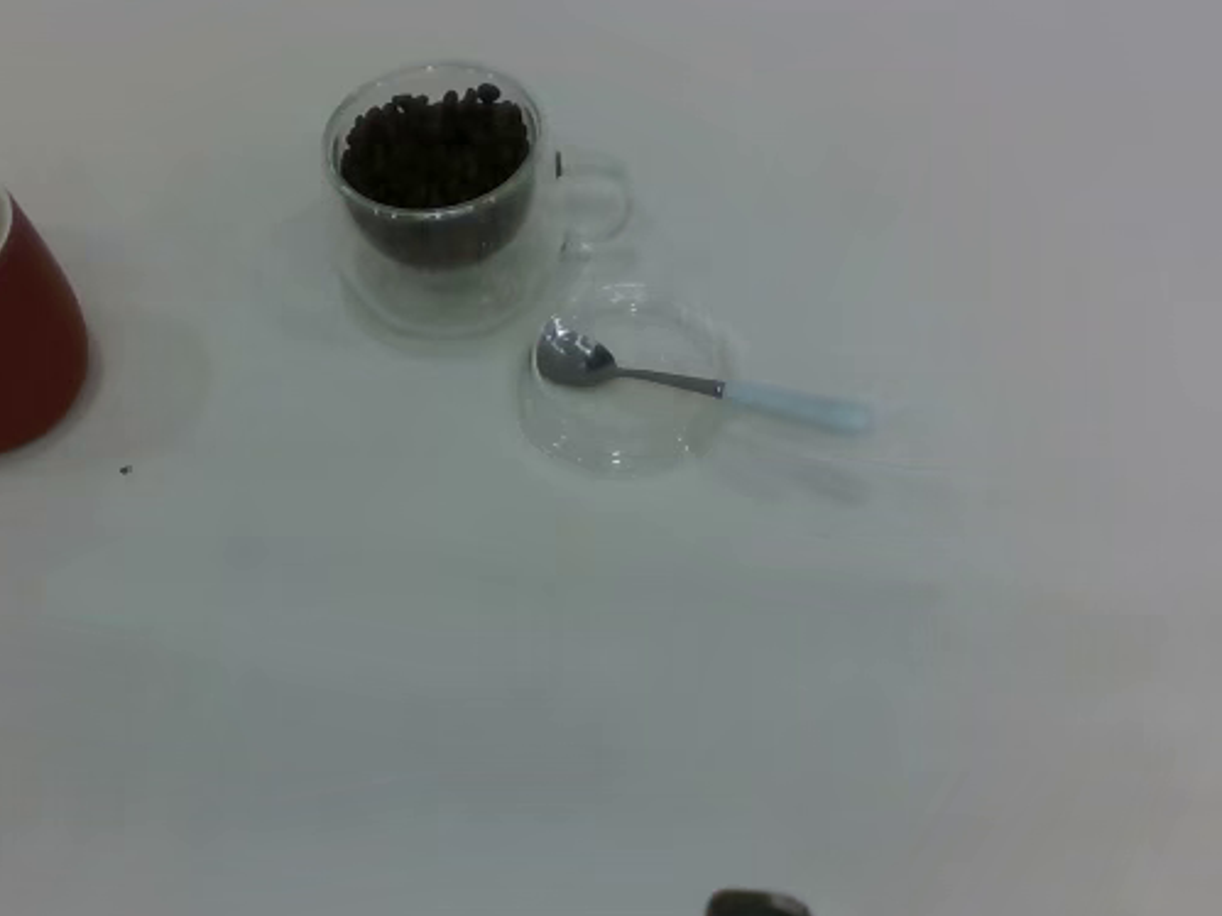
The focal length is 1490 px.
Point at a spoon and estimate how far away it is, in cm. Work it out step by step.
Position in the image: (571, 361)
Opposite edges: (535, 345), (854, 432)
Size in pixels = √((854 - 535)² + (432 - 345)²) = 331 px
Actual size ≈ 13.1 cm
Distance from the camera = focal length · actual size / size in pixels = 1490 · 13.1 / 331 = 59.0 cm
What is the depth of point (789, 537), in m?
0.56
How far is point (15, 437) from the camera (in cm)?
61.0
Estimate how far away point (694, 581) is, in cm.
54.9
